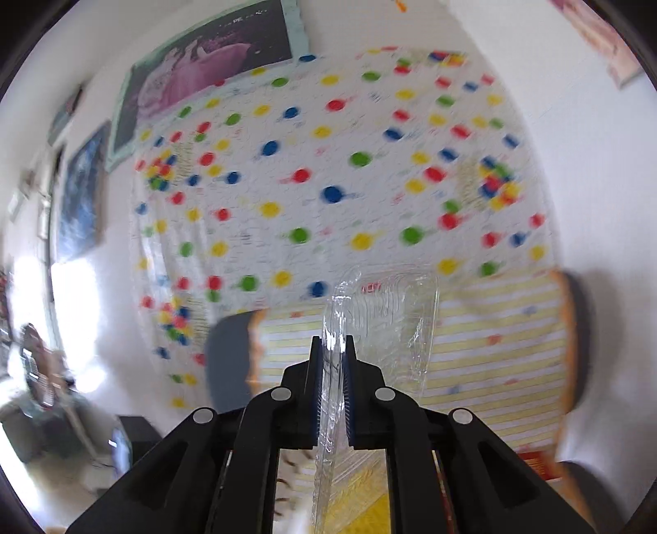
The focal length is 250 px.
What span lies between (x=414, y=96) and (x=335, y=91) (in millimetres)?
214

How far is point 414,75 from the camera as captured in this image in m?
0.52

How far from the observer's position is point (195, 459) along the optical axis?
0.147ft

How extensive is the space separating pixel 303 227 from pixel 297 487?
55.0cm

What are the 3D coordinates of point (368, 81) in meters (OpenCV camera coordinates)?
(0.102, -0.545, 0.532)

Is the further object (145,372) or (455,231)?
(145,372)

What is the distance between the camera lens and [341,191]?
56.6 centimetres

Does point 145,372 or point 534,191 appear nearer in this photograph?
point 534,191

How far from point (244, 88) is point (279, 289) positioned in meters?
0.60

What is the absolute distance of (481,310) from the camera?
1.080 ft

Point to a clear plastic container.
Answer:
(386, 325)

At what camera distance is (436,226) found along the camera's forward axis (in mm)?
551

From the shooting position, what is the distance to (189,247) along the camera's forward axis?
2.013 ft

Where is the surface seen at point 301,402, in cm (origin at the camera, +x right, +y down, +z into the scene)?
(-1.0, 4.0, 7.5)

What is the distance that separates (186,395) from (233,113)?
2.877ft

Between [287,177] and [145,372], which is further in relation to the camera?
[145,372]

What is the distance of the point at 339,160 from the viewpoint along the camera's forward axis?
1.836 ft

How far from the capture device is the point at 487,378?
0.993ft
